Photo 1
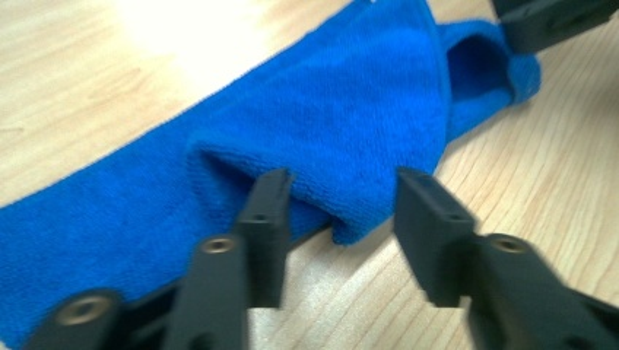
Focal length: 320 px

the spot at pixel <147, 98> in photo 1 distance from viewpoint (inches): 7.7
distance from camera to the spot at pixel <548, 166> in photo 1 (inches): 6.7
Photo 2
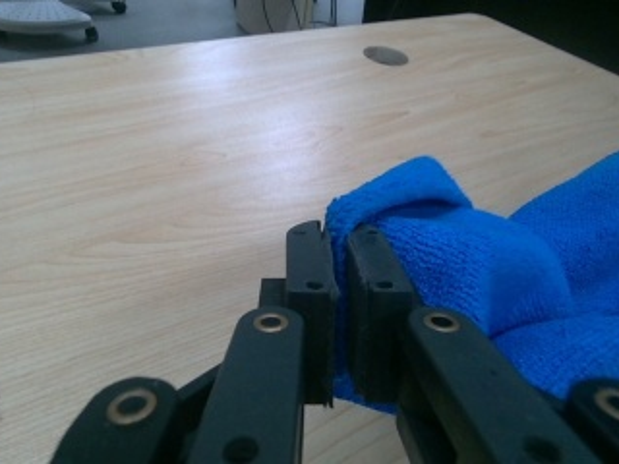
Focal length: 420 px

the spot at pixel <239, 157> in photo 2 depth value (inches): 11.2
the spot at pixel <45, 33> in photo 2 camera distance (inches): 59.2
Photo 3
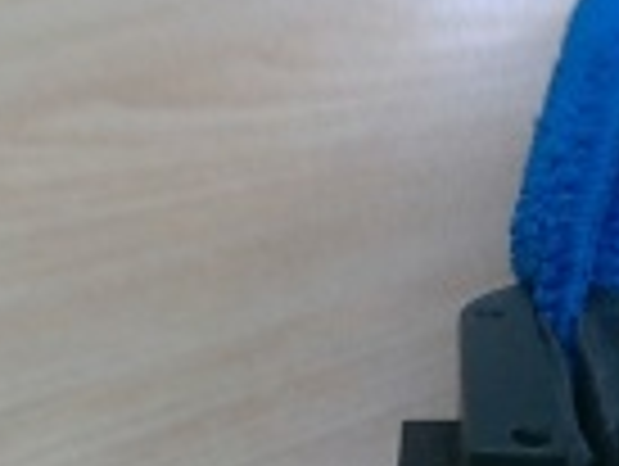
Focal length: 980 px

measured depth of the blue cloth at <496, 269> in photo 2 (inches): 4.4
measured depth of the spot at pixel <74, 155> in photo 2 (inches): 10.3
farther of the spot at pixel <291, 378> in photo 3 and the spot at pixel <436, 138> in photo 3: spot at pixel <436, 138> in photo 3
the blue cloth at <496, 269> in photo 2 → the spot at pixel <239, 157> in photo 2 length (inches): 8.2
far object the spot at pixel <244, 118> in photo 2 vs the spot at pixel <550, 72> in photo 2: spot at pixel <550, 72> in photo 2
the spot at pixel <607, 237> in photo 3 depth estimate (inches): 4.5
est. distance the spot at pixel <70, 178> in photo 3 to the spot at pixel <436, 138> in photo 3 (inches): 2.6
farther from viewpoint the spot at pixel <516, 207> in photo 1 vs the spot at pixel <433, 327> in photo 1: spot at pixel <516, 207> in photo 1
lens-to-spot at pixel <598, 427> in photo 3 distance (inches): 3.2
